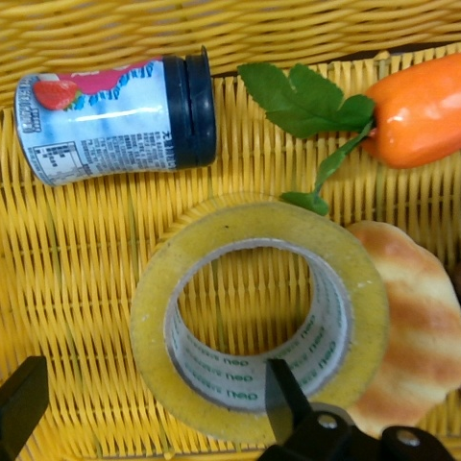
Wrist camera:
Query: how wide the tape is (centimetres)? Number only.
Result: 11.0
Query: What's the distance from my viewpoint to the tape (centimetres)? Number only.
Result: 17.6
Query: How far away does the yellow basket sit from the point where this was shot (centimetres)? Number only.
Result: 20.9
